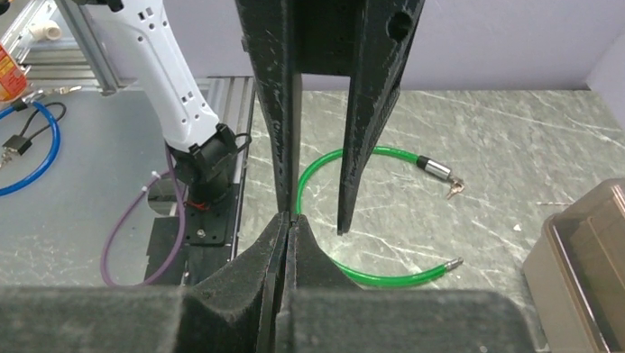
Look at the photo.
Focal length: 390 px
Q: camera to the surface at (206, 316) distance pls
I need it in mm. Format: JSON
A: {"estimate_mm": 40}
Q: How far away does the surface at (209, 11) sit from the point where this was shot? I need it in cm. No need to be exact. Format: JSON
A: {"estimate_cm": 70}
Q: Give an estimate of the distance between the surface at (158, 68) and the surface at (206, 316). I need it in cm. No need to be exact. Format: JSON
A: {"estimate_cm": 45}
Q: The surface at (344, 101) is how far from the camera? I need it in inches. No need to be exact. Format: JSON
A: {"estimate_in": 31}
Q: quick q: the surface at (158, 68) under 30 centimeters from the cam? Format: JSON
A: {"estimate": false}
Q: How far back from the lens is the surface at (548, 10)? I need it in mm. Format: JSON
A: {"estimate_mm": 715}
